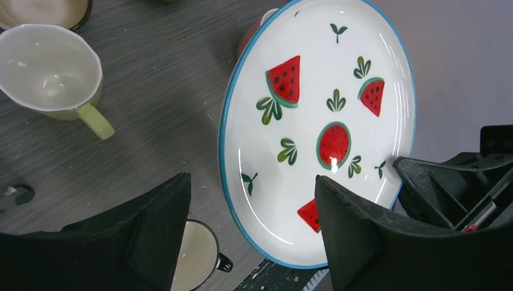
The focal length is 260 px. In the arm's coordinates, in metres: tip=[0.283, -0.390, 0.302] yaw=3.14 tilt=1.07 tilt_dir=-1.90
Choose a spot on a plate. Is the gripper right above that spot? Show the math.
Plate: at (319, 108)
Going straight down, the gripper lands at: (240, 178)
Gap right in the image ≈ 0.065 m
Gap up in the image ≈ 0.052 m
Image right, in the arm's axes = (cos(yaw), sin(yaw)) = (cos(3.14), sin(3.14)) = (-1.000, 0.002)
Image up, in the arm's axes = (-sin(yaw), cos(yaw)) = (-0.002, -1.000)
Move = gap right × image right + gap up × image up = 0.065 × (-1.000, 0.002) + 0.052 × (-0.002, -1.000) = (-0.065, -0.052) m
Target = tip + move = (0.283, -0.390) + (-0.065, -0.052) = (0.218, -0.442) m
Length of the move = √((-0.065)² + (-0.052)²) = 0.083 m
Lined up (within 0.02 m)? 0.083 ≥ 0.02, so no
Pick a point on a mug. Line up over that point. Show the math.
Mug: at (50, 62)
Going straight down, the gripper lands at: (240, 178)
Gap right in the image ≈ -0.126 m
Gap up in the image ≈ 0.116 m
Image right, in the arm's axes = (cos(yaw), sin(yaw)) = (cos(3.14), sin(3.14)) = (-1.000, 0.002)
Image up, in the arm's axes = (-sin(yaw), cos(yaw)) = (-0.002, -1.000)
Move = gap right × image right + gap up × image up = -0.126 × (-1.000, 0.002) + 0.116 × (-0.002, -1.000) = (0.126, -0.116) m
Target = tip + move = (0.283, -0.390) + (0.126, -0.116) = (0.409, -0.506) m
Length of the move = √(0.126² + (-0.116)²) = 0.171 m
Lined up to begin with (within 0.02 m)? 0.171 ≥ 0.02, so no
